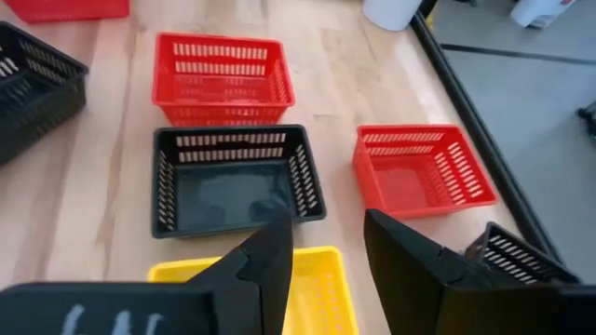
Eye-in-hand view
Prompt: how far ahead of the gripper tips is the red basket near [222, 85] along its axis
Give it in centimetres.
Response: 32.1 centimetres

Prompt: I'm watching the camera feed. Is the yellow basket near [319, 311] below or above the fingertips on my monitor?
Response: Below

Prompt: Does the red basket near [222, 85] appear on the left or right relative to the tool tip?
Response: Left

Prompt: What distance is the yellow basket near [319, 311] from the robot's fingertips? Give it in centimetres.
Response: 20.1 centimetres

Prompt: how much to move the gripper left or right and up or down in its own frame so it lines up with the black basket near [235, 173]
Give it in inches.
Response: 3.3 inches left and 2.7 inches down

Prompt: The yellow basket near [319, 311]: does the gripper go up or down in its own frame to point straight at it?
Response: Down

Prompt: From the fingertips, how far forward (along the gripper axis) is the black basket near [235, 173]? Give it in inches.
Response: 8.7 inches

